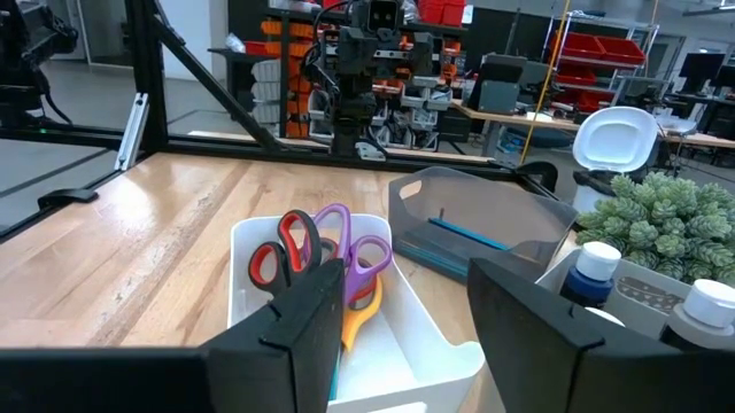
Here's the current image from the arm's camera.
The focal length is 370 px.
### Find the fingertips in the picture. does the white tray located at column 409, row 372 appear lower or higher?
The white tray located at column 409, row 372 is lower in the picture.

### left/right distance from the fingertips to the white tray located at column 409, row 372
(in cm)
Around 2.0 centimeters to the right.

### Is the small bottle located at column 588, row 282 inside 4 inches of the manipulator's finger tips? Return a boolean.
false

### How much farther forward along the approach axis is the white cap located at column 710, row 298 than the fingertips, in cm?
11.3 centimeters from the fingertips.

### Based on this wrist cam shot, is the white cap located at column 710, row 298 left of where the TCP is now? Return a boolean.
false

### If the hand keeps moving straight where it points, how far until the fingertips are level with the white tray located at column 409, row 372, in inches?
Still 5.0 inches.

